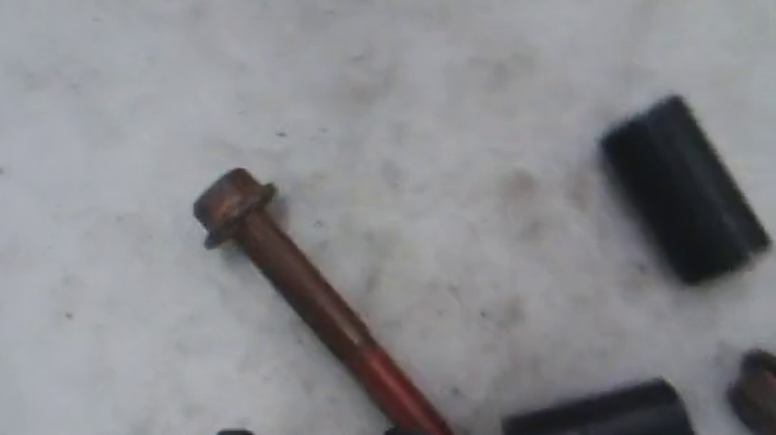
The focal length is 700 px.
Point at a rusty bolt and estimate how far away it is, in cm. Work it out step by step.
Pixel: (752, 395)
Endpoints: (752, 351), (752, 431)
Apparent size = 431 − 351 = 80 px
True size ≈ 1.6 cm
Distance from the camera = focal length × true size ÷ apparent size = 700 × 1.6 ÷ 80 = 14.0 cm
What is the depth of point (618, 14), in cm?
15.3
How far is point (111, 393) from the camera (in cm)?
16.6
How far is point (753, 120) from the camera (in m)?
0.15
